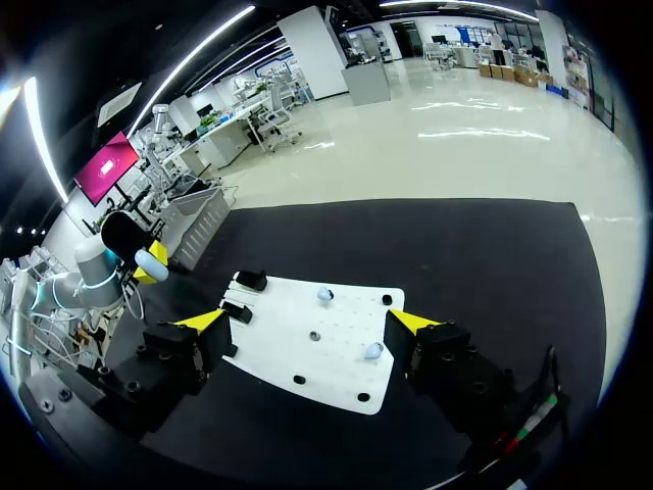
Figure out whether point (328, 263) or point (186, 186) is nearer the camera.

point (328, 263)

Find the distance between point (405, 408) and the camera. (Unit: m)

Around 0.16m.

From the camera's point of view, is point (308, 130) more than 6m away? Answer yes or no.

no

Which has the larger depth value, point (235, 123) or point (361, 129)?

Point (235, 123) is deeper.

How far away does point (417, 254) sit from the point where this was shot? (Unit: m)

I'd estimate 0.28m.

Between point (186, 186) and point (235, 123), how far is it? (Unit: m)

It comes to 2.48m.

